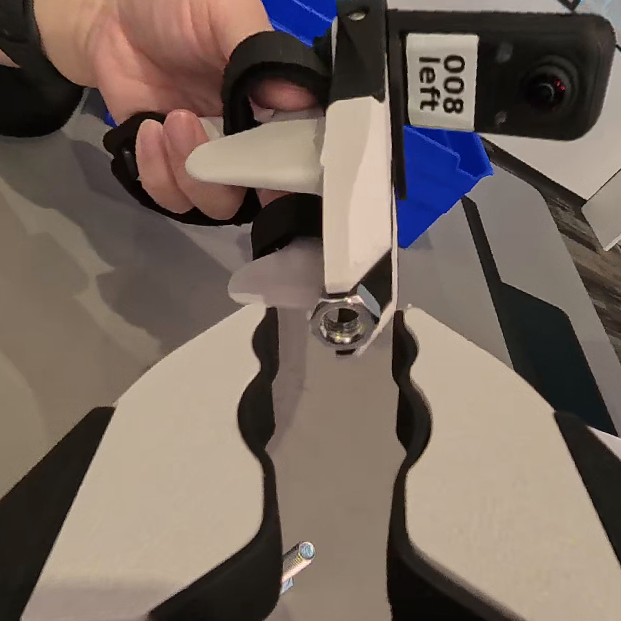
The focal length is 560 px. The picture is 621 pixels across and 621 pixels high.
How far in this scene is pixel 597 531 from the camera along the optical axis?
0.225 ft

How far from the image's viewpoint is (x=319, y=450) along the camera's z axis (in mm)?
314

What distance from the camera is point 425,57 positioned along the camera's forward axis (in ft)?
0.778

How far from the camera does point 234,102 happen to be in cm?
17.7

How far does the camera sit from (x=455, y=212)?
2.016 ft

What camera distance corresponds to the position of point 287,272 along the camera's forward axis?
0.650ft

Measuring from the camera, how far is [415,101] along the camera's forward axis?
0.251 metres

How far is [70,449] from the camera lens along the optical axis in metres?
0.085

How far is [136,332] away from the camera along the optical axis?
0.309m
